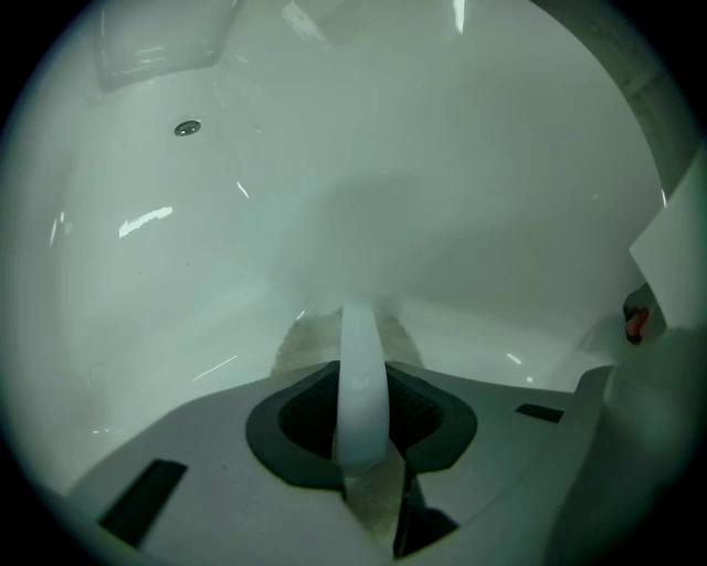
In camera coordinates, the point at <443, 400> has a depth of 55 mm.
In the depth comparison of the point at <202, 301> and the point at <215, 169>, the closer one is the point at <202, 301>.
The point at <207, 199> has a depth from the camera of 211 mm.
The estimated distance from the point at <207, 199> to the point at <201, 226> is 52 mm.
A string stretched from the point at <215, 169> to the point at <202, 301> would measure 244 mm.
